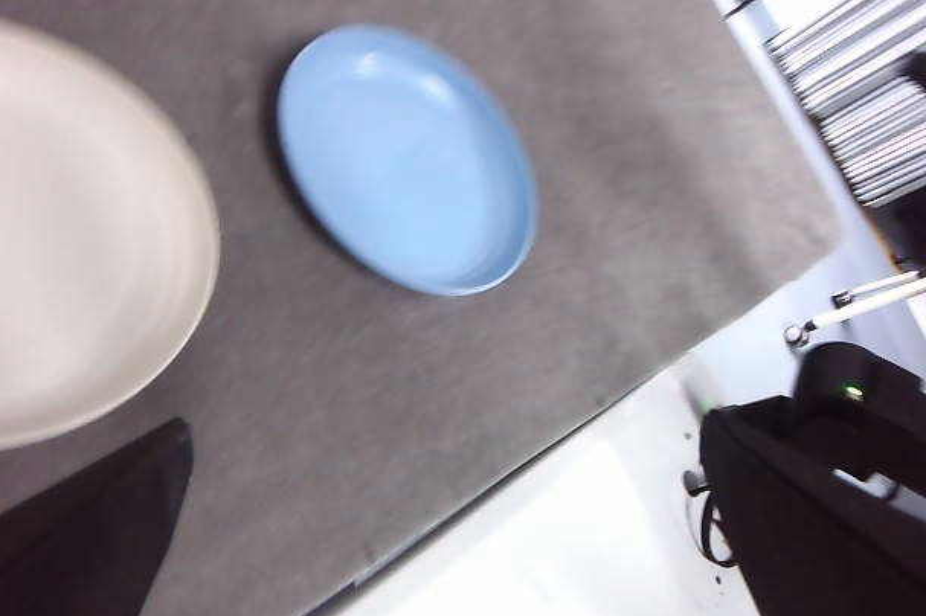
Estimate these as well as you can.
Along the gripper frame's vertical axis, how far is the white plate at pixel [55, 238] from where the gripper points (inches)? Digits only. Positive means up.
-1.2

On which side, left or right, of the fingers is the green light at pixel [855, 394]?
right

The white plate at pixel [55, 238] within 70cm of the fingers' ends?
yes

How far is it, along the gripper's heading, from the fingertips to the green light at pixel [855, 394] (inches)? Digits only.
12.0

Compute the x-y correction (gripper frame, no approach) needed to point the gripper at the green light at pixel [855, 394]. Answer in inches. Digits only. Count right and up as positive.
(10.7, -6.8)

